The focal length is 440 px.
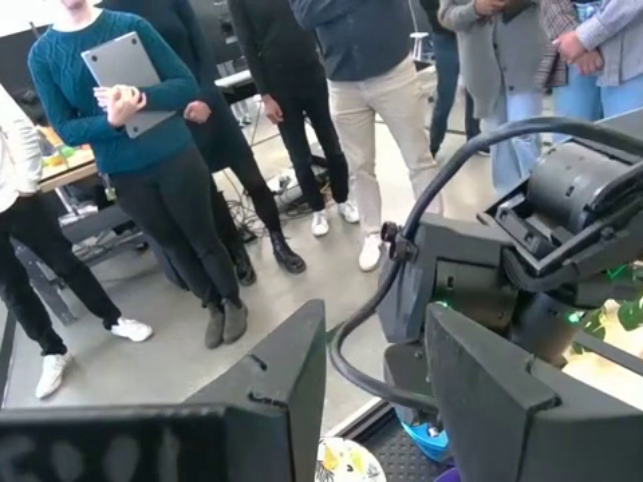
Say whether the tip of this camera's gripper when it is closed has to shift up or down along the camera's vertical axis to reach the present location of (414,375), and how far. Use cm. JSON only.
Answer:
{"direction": "down", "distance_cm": 6.8}

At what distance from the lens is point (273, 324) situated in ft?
7.140

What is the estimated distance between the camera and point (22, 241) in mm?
2161

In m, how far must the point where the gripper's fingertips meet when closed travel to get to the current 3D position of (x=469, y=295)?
0.138

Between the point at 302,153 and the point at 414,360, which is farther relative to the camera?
the point at 302,153

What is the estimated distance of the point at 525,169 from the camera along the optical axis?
2.211 metres

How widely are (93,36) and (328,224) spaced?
1.765 meters

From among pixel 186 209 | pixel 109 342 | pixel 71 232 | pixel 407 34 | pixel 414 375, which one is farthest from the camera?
pixel 71 232

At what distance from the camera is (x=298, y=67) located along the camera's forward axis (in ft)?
7.307

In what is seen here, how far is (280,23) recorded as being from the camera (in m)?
2.096

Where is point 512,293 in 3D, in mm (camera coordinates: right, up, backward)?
(107, -30, -237)

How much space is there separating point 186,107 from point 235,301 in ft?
3.191

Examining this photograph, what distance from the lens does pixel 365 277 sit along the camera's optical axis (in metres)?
2.311

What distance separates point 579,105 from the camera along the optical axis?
1.618m

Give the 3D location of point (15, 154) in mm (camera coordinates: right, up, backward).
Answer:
(-1324, 374, -1923)

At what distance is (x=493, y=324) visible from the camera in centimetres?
24.2

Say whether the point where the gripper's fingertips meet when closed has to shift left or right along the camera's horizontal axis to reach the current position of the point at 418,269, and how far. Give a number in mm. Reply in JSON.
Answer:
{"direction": "right", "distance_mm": 37}

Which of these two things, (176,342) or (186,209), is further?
(176,342)

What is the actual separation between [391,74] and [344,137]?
373mm

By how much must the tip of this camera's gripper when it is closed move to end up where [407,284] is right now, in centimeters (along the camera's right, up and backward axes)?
(3.3, -0.4, -13.1)

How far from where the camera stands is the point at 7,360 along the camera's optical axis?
8.619 ft

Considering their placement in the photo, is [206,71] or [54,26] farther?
[206,71]

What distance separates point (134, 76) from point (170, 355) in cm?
132.8

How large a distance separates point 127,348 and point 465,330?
2.597 m

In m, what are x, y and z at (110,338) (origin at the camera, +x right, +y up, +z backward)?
(-1.201, -0.555, -2.511)

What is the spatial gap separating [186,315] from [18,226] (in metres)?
0.918

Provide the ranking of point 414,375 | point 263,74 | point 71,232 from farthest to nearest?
1. point 71,232
2. point 263,74
3. point 414,375
